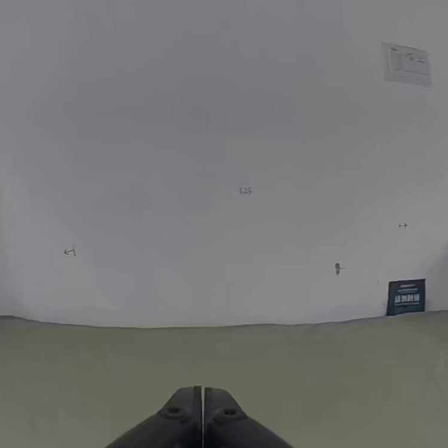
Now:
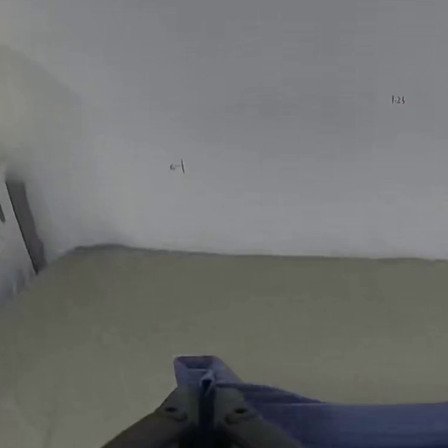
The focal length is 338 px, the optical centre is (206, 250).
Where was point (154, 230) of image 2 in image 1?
[50, 306]
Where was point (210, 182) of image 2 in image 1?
[95, 264]
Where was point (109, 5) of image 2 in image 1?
[29, 116]
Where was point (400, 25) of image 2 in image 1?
[246, 130]
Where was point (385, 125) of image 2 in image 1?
[235, 212]
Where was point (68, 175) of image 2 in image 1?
out of view
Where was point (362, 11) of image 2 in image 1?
[215, 122]
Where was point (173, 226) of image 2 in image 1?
[66, 303]
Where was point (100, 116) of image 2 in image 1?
[13, 206]
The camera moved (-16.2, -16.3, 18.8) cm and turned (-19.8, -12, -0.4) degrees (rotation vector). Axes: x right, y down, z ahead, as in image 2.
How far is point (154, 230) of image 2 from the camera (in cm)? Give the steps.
Same point in image 1: (50, 306)
Lens distortion: too large to triangulate
Depth by eye: about 112.6 cm
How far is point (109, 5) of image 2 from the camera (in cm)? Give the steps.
Same point in image 1: (29, 116)
Lens distortion: too large to triangulate
Depth by eye: about 79.0 cm
